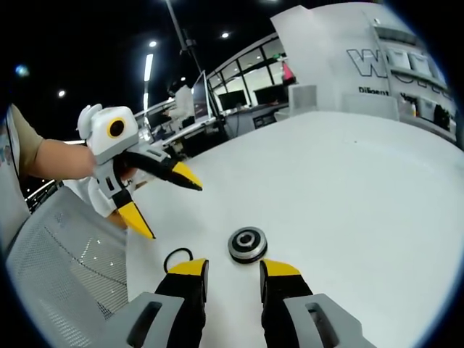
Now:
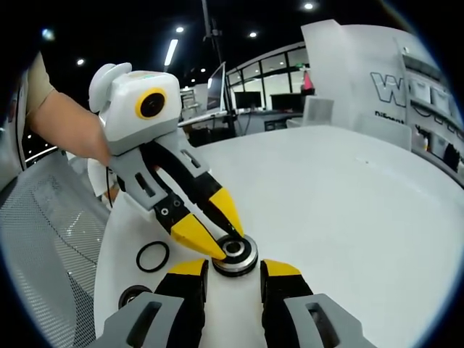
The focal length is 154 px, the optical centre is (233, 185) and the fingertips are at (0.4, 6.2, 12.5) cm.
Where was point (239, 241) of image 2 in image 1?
[250, 233]
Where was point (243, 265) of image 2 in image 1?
[255, 252]
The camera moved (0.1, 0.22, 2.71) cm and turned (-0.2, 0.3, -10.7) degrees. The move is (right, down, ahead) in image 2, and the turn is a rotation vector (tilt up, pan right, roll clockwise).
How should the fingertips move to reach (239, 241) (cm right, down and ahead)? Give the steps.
Match in image 1: (250, 233)
Lens distortion: small
Corrected for the turn = (250, 233) rotated by (0.2, -0.3, 10.7) degrees = (240, 235)
Parallax in y = 235 - 241 = -6 px, too small to triangulate
Depth by eye ≈ 13.2 cm
Right of the camera ≈ 0.5 cm
Down from the camera ≈ 5.1 cm
Offset = (right, down, depth) - fingertips = (0.5, 5.1, 13.2) - (0.4, 6.2, 12.5) = (0.1, -1.1, 0.7) cm
If I closed now, would that point be between the fingertips? maybe
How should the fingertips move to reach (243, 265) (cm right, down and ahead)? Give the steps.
Match in image 1: (255, 252)
Lens distortion: too large to triangulate
Depth by eye ≈ 11.3 cm
Right of the camera ≈ 0.8 cm
Down from the camera ≈ 6.6 cm
Offset = (right, down, depth) - fingertips = (0.8, 6.6, 11.3) - (0.4, 6.2, 12.5) = (0.4, 0.4, -1.2) cm
If I closed now, would that point be between the fingertips? yes
